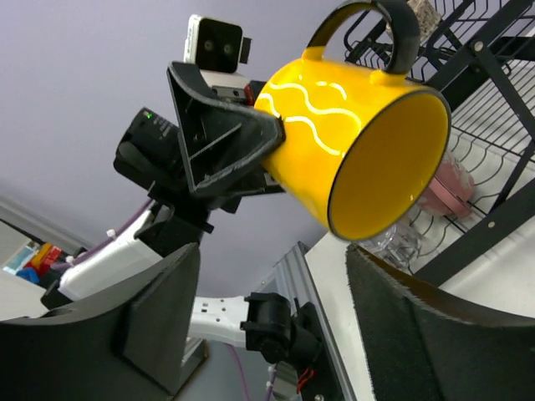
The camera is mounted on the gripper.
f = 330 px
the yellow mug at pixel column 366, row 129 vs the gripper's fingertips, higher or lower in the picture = Higher.
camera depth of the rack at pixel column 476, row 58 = 29.3 centimetres.
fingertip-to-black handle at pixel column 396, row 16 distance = 10.8 centimetres.
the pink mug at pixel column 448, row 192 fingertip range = 34.9 centimetres.
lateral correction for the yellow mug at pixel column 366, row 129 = Right.
